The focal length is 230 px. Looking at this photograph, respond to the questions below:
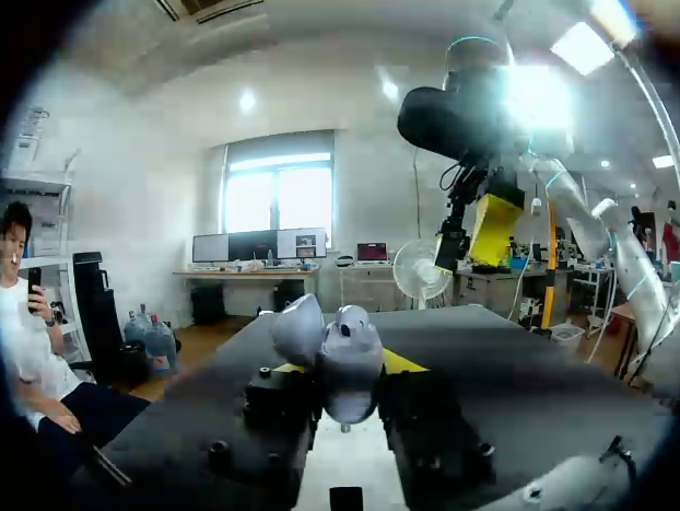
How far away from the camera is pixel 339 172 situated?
113.21 inches

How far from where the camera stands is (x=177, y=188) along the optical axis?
230.0cm

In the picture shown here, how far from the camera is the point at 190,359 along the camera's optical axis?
62.59 inches

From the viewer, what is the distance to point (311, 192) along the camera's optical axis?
9.847 ft

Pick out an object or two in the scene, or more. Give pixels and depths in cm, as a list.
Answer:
- case (339, 350): 8.9 cm

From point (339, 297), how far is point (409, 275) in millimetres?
1686

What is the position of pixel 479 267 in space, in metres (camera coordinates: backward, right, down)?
(-1.516, 1.054, 0.084)

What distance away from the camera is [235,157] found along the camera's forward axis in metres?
2.923

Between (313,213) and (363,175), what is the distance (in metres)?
0.829

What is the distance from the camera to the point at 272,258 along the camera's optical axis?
8.013ft

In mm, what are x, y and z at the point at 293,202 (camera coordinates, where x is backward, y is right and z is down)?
(-3021, -630, -711)

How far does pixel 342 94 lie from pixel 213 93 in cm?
138.7

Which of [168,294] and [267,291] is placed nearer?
[168,294]

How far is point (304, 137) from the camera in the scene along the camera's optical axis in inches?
112.14

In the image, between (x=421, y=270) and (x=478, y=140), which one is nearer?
(x=478, y=140)

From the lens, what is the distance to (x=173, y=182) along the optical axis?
86.78 inches

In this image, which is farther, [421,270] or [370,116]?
[370,116]

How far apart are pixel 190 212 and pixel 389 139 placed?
2850mm
